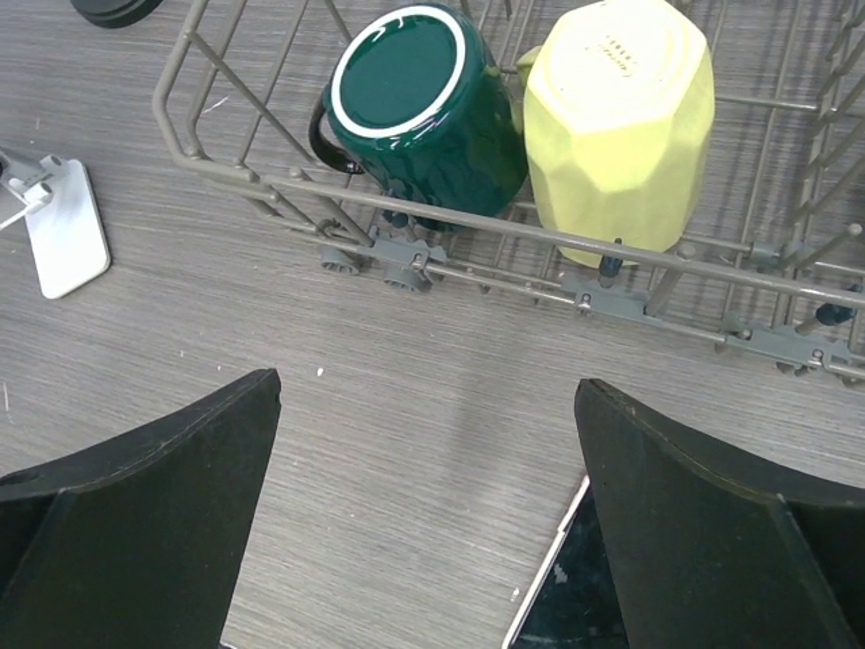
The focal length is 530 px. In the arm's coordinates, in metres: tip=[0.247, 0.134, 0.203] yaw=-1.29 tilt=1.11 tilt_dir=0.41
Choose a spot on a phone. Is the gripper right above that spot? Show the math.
Phone: at (569, 609)
Spot straight below the gripper: (509, 417)
Error right in the picture ≈ 0.032 m
Error up in the picture ≈ -0.105 m
Picture right, in the arm's axes = (cos(yaw), sin(yaw)) = (cos(-1.29), sin(-1.29)) = (0.277, -0.961)
Picture up, in the arm's axes = (-sin(yaw), cos(yaw)) = (0.961, 0.277)
Move = error right × picture right + error up × picture up = 0.032 × (0.277, -0.961) + (-0.105) × (0.961, 0.277) = (-0.092, -0.060) m
Target = tip + move = (0.247, 0.134) + (-0.092, -0.060) = (0.155, 0.074) m
Length of the move = √((-0.092)² + (-0.060)²) = 0.110 m
Lined up (within 0.02 m)? 0.110 ≥ 0.02, so no
